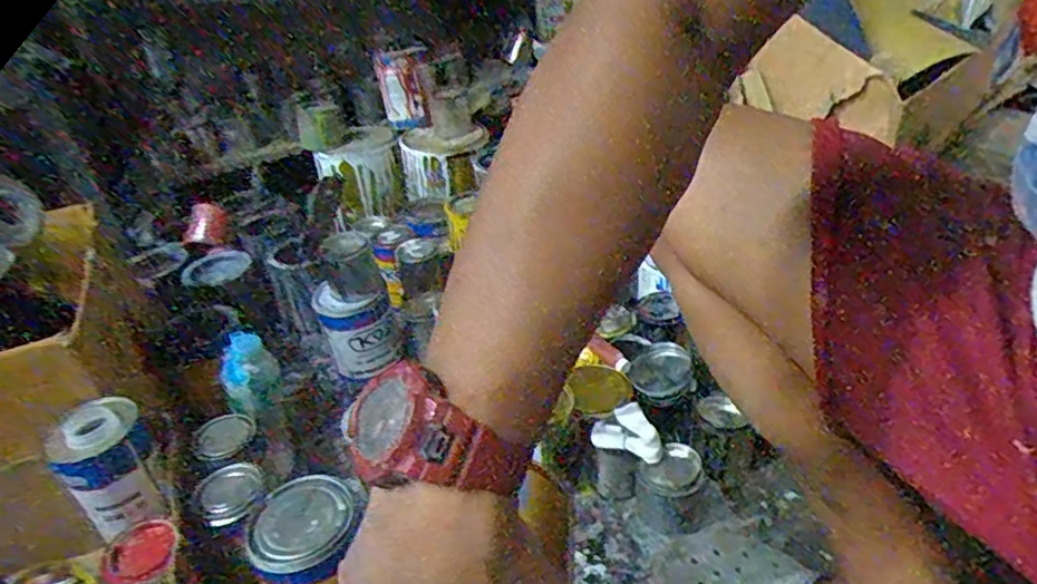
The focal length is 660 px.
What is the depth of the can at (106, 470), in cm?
64.2
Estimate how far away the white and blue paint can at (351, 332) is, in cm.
94.8
